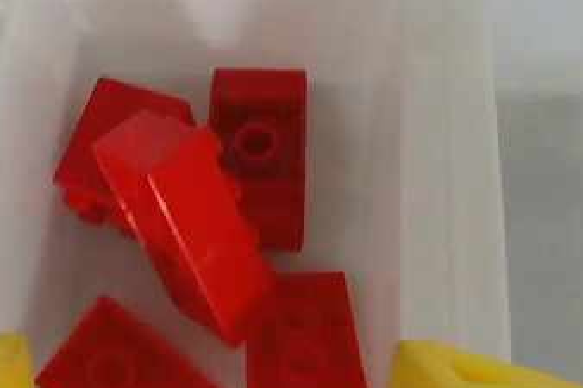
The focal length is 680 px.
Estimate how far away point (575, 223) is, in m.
0.218
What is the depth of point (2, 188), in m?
0.179
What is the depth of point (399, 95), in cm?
16.8
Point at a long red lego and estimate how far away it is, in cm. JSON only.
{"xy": [159, 164], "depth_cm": 17.4}
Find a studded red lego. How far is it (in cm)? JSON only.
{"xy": [116, 376], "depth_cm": 19.3}
